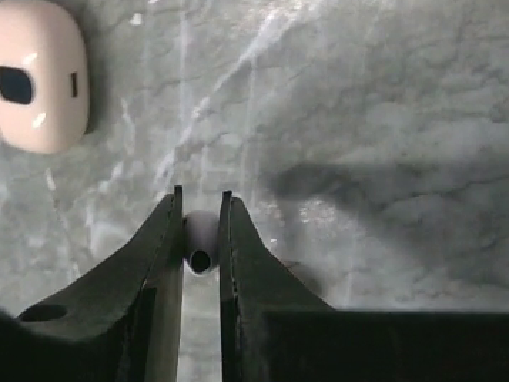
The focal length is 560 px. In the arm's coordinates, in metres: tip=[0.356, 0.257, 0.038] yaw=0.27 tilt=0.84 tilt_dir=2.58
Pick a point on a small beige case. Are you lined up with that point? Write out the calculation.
Small beige case: at (29, 42)
Spot straight below the gripper: (255, 181)
Error right in the image ≈ -0.071 m
Error up in the image ≈ 0.038 m
Image right, in the arm's axes = (cos(yaw), sin(yaw)) = (cos(0.27), sin(0.27)) = (0.964, 0.267)
Image up, in the arm's axes = (-sin(yaw), cos(yaw)) = (-0.267, 0.964)
Move = error right × image right + error up × image up = -0.071 × (0.964, 0.267) + 0.038 × (-0.267, 0.964) = (-0.079, 0.018) m
New position = tip + move = (0.356, 0.257) + (-0.079, 0.018) = (0.277, 0.275) m
Length of the move = √((-0.079)² + 0.018²) = 0.081 m
Lined up (within 0.02 m)? 0.081 ≥ 0.02, so no
